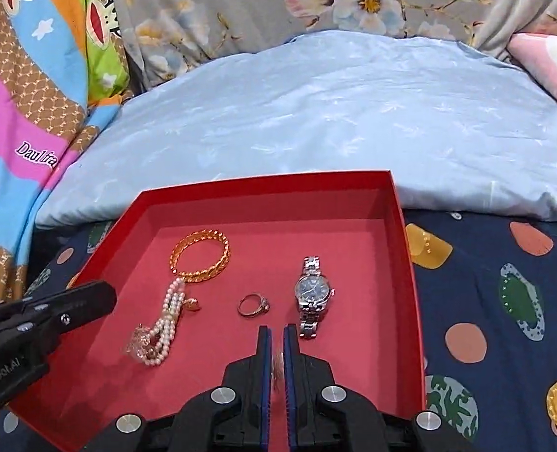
(1) Of the point at <292, 27> and the point at <509, 170>, which lies nearer to the camera?
Solution: Going with the point at <509, 170>.
(2) Depth reading at the point at <375, 259>?
Solution: The camera is 0.224m from the point at <375, 259>.
(3) how much behind the point at <424, 297> is the point at <137, 183>
Solution: The gap is 0.150m.
